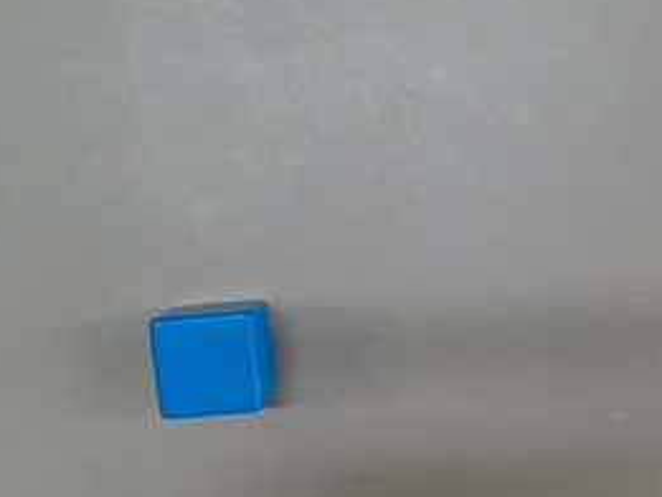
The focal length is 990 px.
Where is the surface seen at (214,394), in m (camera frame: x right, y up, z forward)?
(-0.055, -0.071, 0.476)

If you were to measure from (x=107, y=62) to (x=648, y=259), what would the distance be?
29.2 cm

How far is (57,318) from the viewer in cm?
52.9

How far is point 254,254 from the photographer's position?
518 millimetres

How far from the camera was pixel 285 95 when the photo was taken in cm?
51.0

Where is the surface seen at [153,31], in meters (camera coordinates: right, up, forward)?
(-0.087, 0.107, 0.514)

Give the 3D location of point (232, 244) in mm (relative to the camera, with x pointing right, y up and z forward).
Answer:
(-50, 1, 518)

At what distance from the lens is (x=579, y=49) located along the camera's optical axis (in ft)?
1.626

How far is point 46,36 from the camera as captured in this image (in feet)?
1.701

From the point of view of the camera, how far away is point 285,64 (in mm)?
509

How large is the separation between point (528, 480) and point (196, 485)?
17.9cm

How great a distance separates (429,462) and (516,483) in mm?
48

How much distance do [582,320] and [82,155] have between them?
0.271 meters

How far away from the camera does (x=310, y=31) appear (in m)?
0.507

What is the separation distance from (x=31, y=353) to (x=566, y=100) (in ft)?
1.010

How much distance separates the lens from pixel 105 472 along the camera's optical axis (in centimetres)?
53.3

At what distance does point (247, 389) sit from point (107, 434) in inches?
4.05

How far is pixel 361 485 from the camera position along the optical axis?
522 mm
